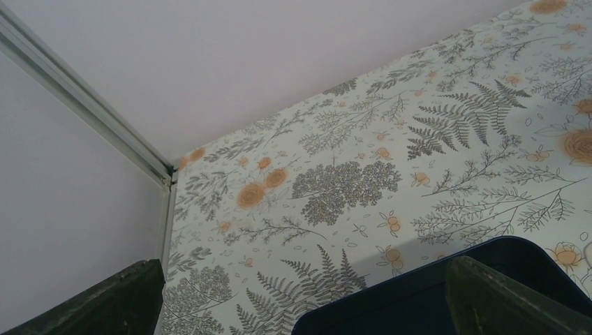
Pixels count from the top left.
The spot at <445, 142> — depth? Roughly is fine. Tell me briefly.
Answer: The spot at <445, 142> is at a depth of 13 inches.
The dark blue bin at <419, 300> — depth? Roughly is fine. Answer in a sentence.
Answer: In this image, the depth of the dark blue bin at <419, 300> is roughly 10 inches.
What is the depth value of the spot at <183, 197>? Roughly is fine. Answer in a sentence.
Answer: In this image, the depth of the spot at <183, 197> is roughly 18 inches.
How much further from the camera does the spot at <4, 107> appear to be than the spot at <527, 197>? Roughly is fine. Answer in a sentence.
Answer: Compared with the spot at <527, 197>, the spot at <4, 107> is farther from the lens by 2 inches.
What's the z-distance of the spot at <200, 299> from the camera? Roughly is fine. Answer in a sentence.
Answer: The spot at <200, 299> appears at a camera distance of 13 inches.
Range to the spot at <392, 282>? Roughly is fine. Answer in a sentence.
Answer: The distance between the lens and the spot at <392, 282> is 9 inches.
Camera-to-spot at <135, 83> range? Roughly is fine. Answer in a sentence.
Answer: The estimated depth of the spot at <135, 83> from the camera is 17 inches.
